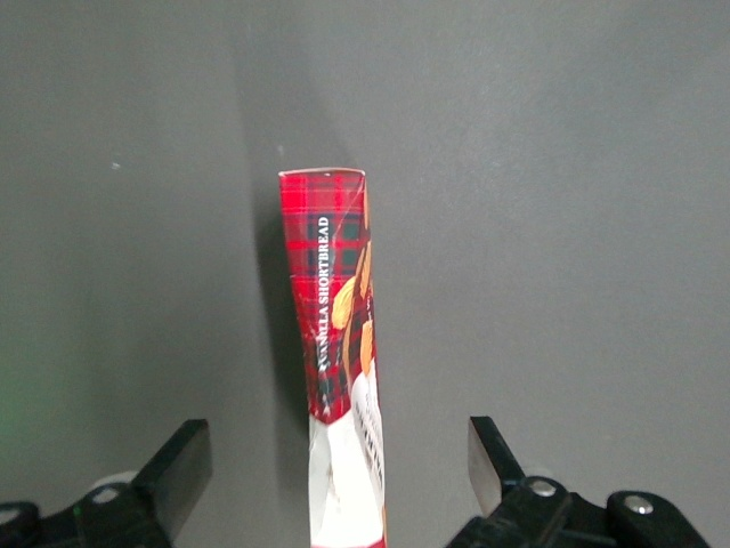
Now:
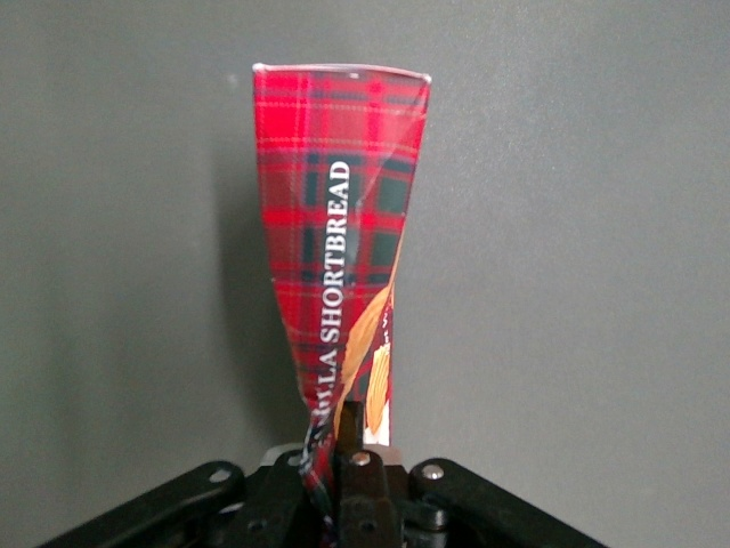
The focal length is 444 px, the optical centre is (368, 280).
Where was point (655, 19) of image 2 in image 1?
[581, 87]
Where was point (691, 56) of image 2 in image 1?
[610, 111]
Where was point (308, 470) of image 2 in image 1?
on the gripper
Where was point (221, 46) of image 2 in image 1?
[272, 126]
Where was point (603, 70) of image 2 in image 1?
[547, 124]
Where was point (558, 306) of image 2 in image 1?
[526, 298]
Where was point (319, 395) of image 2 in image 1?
moved
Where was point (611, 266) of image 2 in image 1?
[564, 266]
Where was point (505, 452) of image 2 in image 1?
[494, 411]
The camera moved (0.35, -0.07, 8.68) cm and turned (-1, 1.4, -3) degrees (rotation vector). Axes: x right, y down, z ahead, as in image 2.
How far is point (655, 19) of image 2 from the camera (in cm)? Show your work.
In image 1: (581, 87)
Lens distortion: small
Corrected for the turn = (581, 87) rotated by (1, -1.4, 3) degrees = (579, 91)
Parallax in x = 579 - 655 = -76 px
Pixels from centre = 579 - 368 = 211 px
Depth = (focal length * move right - pixels from centre * move ahead) / parallax = (444 * 0.35 - 211 * 8.68) / (-76) = (155.4 - 1831.48) / (-76) = -1676.08 / (-76) = 22.1 cm
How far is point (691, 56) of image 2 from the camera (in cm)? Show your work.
In image 1: (610, 111)
Lens distortion: small
Corrected for the turn = (610, 111) rotated by (1, -1.4, 3) degrees = (606, 117)
Parallax in x = 606 - 691 = -85 px
Pixels from centre = 606 - 368 = 238 px
Depth = (focal length * move right - pixels from centre * move ahead) / parallax = (444 * 0.35 - 238 * 8.68) / (-85) = (155.4 - 2065.84) / (-85) = -1910.44 / (-85) = 22.5 cm
